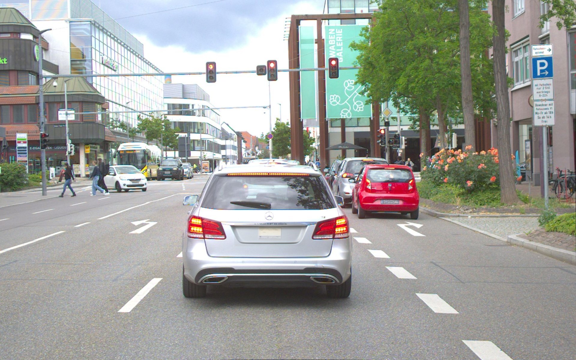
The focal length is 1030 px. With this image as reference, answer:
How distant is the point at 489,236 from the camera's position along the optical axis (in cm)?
2129

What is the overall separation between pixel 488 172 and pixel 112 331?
2337 centimetres

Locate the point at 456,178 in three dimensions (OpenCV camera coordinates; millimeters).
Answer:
(5240, 61, 31640)

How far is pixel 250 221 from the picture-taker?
402 inches

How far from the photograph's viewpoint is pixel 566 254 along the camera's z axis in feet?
53.2

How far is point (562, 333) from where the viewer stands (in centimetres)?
917

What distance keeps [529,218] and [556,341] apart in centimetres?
1817

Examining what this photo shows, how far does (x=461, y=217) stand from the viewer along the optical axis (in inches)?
1079

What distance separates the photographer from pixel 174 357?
8.01 meters

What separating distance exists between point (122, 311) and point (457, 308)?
136 inches

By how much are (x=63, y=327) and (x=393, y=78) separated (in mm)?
32005

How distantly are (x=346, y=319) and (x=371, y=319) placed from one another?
243 millimetres

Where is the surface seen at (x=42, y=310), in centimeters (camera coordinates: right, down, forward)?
(-248, 136, 1046)

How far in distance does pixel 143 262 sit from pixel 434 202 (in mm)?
19177

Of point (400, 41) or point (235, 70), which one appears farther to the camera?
point (235, 70)

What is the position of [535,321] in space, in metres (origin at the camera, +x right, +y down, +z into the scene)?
(2.40, 1.39, 9.88)

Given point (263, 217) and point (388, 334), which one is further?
point (263, 217)

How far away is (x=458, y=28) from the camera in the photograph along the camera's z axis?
4085 cm

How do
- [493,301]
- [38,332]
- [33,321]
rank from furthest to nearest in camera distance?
[493,301], [33,321], [38,332]

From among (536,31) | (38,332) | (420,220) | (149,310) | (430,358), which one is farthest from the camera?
(536,31)

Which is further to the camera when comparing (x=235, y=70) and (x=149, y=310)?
(x=235, y=70)

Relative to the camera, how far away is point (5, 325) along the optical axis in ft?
31.2

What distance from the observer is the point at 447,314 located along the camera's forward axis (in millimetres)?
10245
